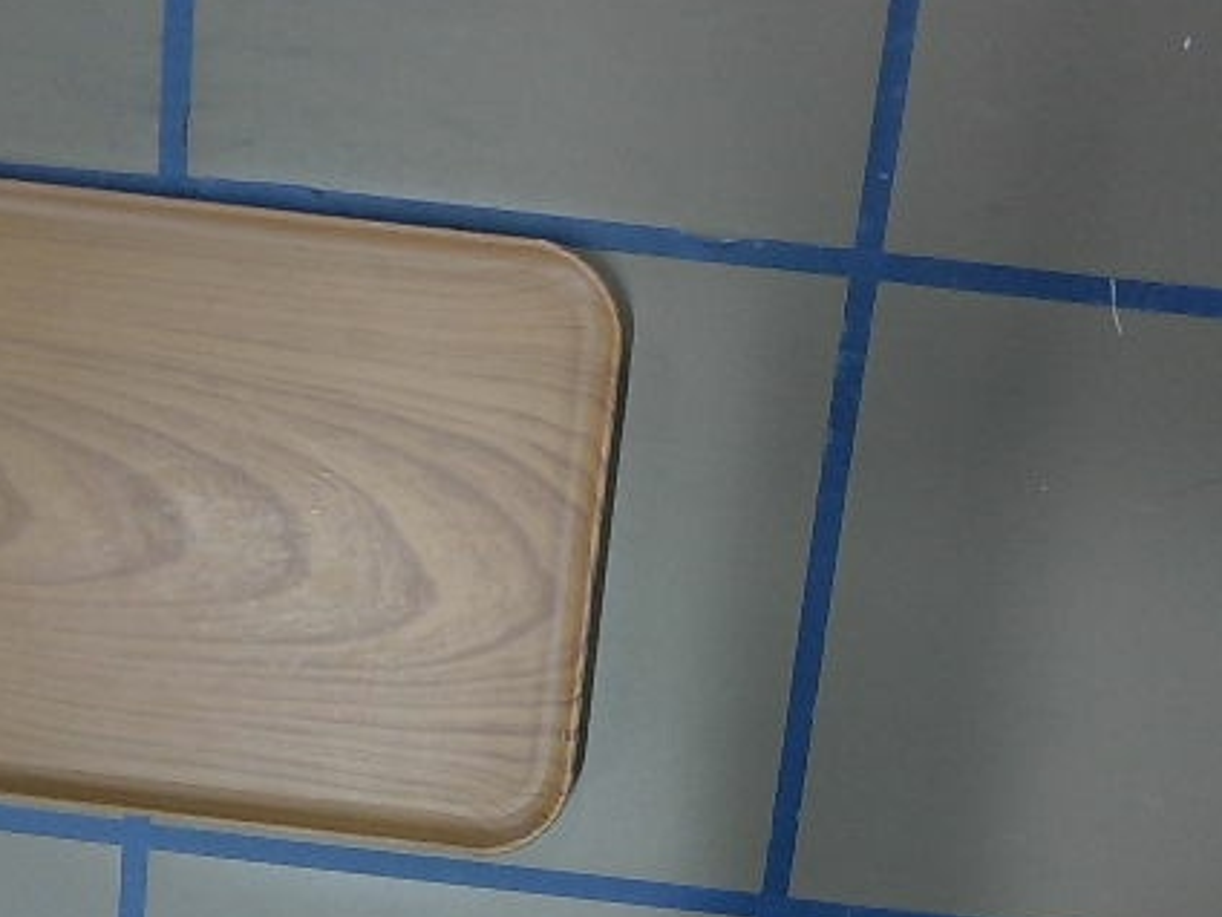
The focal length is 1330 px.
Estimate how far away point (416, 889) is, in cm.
50.8
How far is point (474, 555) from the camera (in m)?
0.483
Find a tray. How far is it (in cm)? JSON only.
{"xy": [148, 503], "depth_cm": 48.3}
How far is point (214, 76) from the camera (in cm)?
45.9
